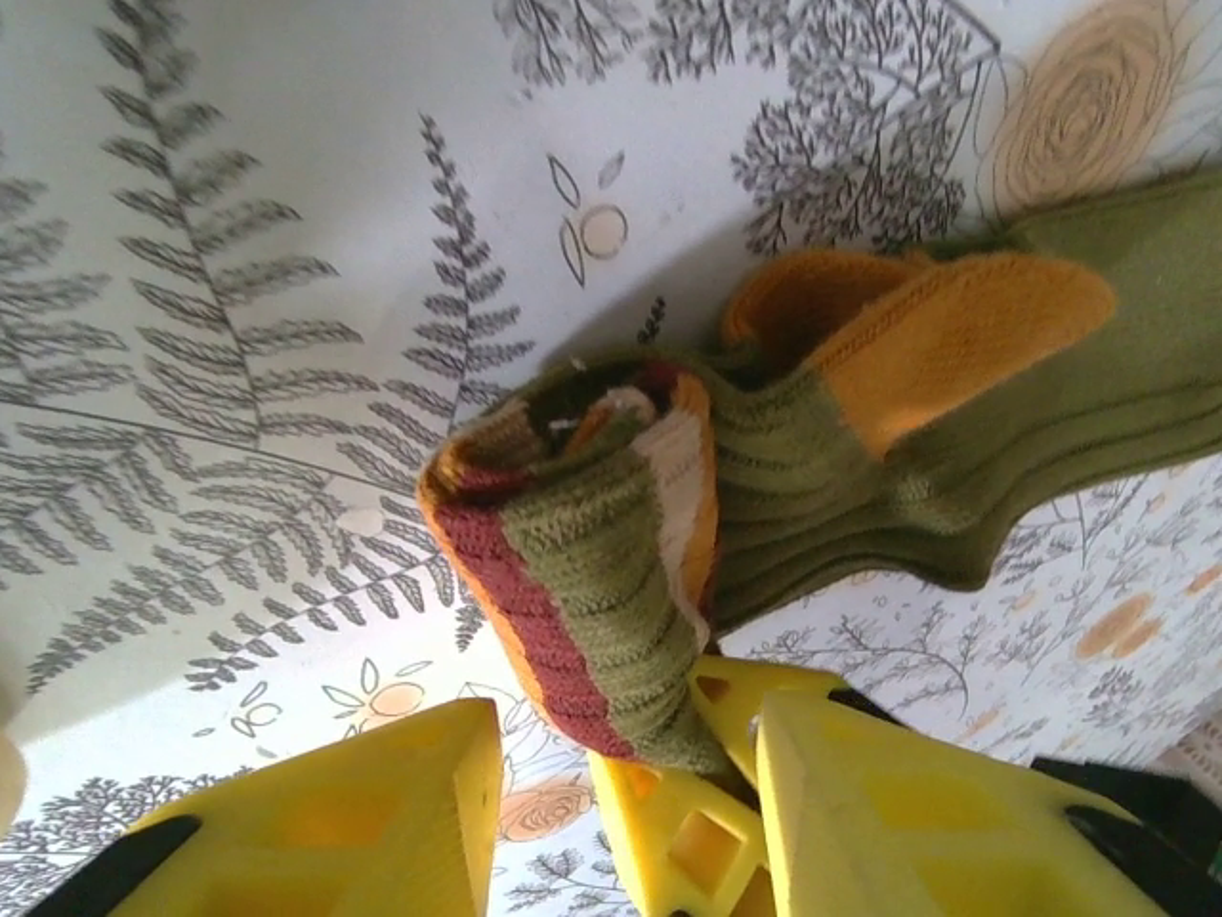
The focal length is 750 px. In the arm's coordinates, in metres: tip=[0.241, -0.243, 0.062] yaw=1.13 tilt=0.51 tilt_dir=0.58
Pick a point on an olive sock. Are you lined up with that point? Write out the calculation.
Olive sock: pixel (1070, 383)
Going straight down, the gripper lands at: (583, 642)
Error right in the picture ≈ 0.122 m
Error up in the picture ≈ -0.007 m (measured parallel to the ground, though from here the point appears above the landing spot)
Picture right, in the arm's axes = (cos(yaw), sin(yaw)) = (cos(1.13), sin(1.13)) = (0.427, 0.904)
Picture up, in the arm's axes = (-sin(yaw), cos(yaw)) = (-0.904, 0.427)
Move = error right * picture right + error up * picture up = 0.122 * (0.427, 0.904) + (-0.007) * (-0.904, 0.427) = (0.058, 0.107) m
New position = tip + move = (0.241, -0.243) + (0.058, 0.107) = (0.299, -0.136) m
Distance to move = sqrt(0.058^2 + 0.107^2) = 0.122 m
Lined up (within 0.02 m)? 0.122 >= 0.02, so no
